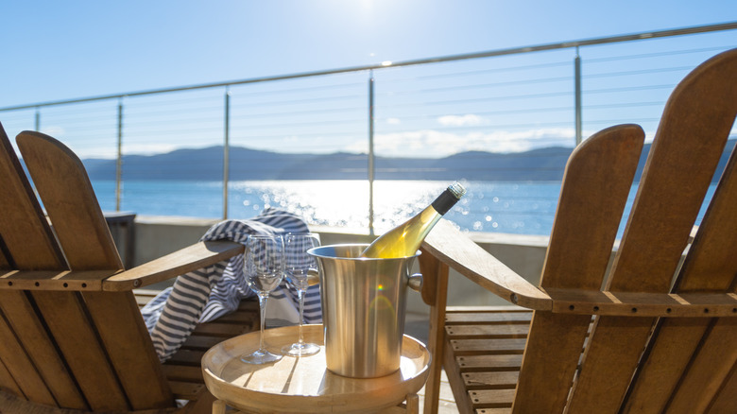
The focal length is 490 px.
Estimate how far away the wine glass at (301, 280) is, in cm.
94.8
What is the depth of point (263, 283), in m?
0.93
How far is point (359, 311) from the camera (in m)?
0.77
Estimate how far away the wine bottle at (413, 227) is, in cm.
96.8
